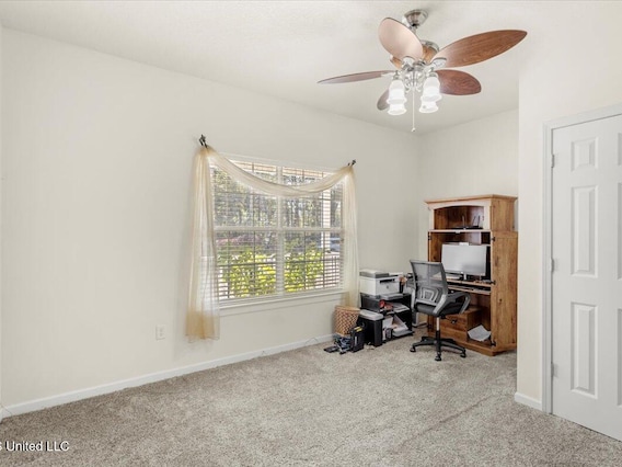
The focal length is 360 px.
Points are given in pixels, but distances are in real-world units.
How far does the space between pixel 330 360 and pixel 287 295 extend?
0.84 metres

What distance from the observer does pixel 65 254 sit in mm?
2848

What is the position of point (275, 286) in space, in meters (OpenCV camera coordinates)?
(-0.39, 0.58, 3.96)

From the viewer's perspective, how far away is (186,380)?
126 inches

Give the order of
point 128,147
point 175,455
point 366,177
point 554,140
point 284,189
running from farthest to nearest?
point 366,177, point 284,189, point 128,147, point 554,140, point 175,455

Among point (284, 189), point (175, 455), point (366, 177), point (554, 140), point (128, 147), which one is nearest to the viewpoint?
point (175, 455)

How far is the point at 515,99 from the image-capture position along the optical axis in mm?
3817

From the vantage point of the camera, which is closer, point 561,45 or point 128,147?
point 561,45

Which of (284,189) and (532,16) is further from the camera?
(284,189)

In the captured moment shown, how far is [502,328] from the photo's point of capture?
3784mm

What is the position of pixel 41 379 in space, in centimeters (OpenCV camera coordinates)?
(-200, 109, 275)

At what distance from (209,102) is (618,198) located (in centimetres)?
337

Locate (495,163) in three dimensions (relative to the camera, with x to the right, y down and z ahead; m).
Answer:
(2.30, -0.86, 4.40)

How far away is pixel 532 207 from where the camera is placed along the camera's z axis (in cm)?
268

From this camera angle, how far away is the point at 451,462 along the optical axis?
6.60ft

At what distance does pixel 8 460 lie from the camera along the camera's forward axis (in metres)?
2.13

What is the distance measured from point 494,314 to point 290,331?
7.25 ft

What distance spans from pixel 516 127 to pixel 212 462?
444cm

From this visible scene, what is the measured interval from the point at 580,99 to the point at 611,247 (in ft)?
3.34

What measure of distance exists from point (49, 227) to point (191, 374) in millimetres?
1690

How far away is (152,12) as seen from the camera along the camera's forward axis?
2430 mm

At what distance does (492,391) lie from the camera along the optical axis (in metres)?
2.90

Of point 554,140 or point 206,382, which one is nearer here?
point 554,140
